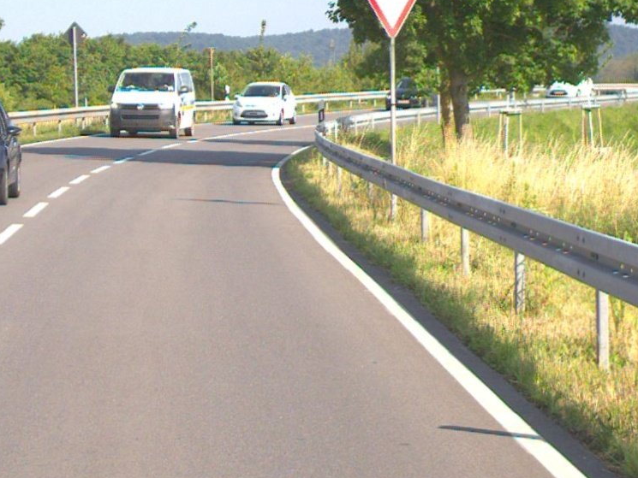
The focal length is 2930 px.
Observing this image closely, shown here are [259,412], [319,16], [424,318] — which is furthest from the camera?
[319,16]

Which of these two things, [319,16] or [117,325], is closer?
[117,325]

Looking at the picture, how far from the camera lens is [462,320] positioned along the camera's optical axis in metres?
19.5

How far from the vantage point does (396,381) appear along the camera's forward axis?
15.4m

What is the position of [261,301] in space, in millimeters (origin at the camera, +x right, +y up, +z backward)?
(-408, -442, -20916)

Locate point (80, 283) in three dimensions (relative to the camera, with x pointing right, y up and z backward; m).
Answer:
(-1.83, -0.34, -22.55)

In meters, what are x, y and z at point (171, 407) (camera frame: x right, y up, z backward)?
(-0.71, -0.80, -14.10)

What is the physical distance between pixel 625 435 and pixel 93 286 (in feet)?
32.6

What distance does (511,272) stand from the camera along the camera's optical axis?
2393 cm

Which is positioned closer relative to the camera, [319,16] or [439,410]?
[439,410]

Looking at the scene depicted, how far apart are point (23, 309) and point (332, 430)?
675cm

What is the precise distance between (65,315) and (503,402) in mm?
5560

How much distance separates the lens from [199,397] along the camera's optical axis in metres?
14.5

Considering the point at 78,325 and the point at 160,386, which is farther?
the point at 78,325

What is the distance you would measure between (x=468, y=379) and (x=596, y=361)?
877 mm

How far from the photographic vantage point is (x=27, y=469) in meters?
11.8

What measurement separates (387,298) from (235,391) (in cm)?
683

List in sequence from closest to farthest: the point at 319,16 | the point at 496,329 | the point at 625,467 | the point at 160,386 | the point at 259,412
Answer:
the point at 625,467 → the point at 259,412 → the point at 160,386 → the point at 496,329 → the point at 319,16

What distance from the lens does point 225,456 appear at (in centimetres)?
1220

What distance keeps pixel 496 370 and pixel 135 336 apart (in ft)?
9.58

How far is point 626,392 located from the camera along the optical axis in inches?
572

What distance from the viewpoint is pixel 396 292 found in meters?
22.1

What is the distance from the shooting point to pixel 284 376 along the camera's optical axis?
612 inches
